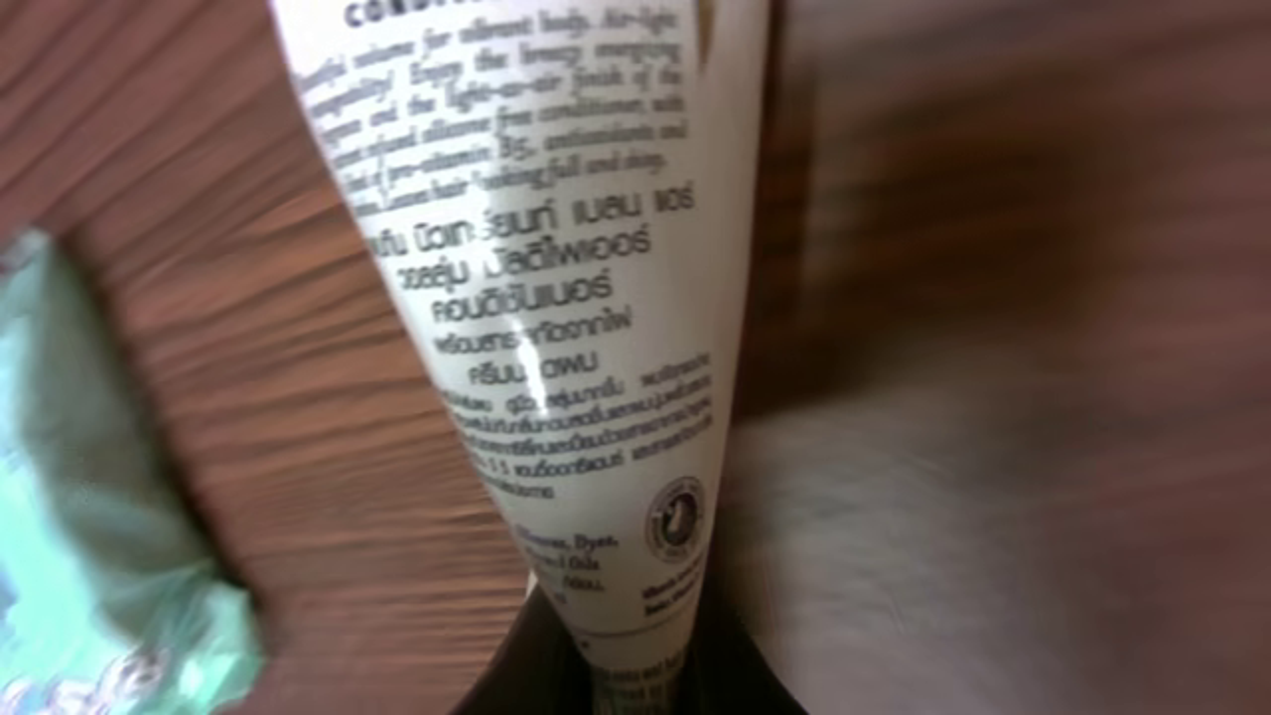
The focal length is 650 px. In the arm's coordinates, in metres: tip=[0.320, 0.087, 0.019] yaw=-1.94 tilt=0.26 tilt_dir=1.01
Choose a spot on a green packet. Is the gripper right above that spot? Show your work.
Green packet: at (126, 622)
Spot straight below the gripper: (669, 484)
Error right in the picture ≈ -0.120 m
Error up in the picture ≈ -0.044 m
Picture right, in the arm's axes = (cos(yaw), sin(yaw)) = (cos(-1.94), sin(-1.94)) = (-0.361, -0.933)
Picture up, in the arm's axes = (-sin(yaw), cos(yaw)) = (0.933, -0.361)
Move = error right × picture right + error up × picture up = -0.120 × (-0.361, -0.933) + (-0.044) × (0.933, -0.361) = (0.002, 0.128) m
Goal = tip + move = (0.320, 0.087) + (0.002, 0.128) = (0.322, 0.215) m
Length of the move = √(0.002² + 0.128²) = 0.128 m
Lined up (within 0.02 m)? 0.128 ≥ 0.02, so no
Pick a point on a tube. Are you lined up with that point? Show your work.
Tube: at (537, 126)
Spot straight below the gripper: (669, 484)
Error right in the picture ≈ -0.001 m
Error up in the picture ≈ 0.065 m
Picture right, in the arm's axes = (cos(yaw), sin(yaw)) = (cos(-1.94), sin(-1.94)) = (-0.361, -0.933)
Picture up, in the arm's axes = (-sin(yaw), cos(yaw)) = (0.933, -0.361)
Move = error right × picture right + error up × picture up = -0.001 × (-0.361, -0.933) + 0.065 × (0.933, -0.361) = (0.061, -0.023) m
Goal = tip + move = (0.320, 0.087) + (0.061, -0.023) = (0.381, 0.064) m
Length of the move = √(0.061² + (-0.023)²) = 0.065 m
Lined up (within 0.02 m)? 0.065 ≥ 0.02, so no
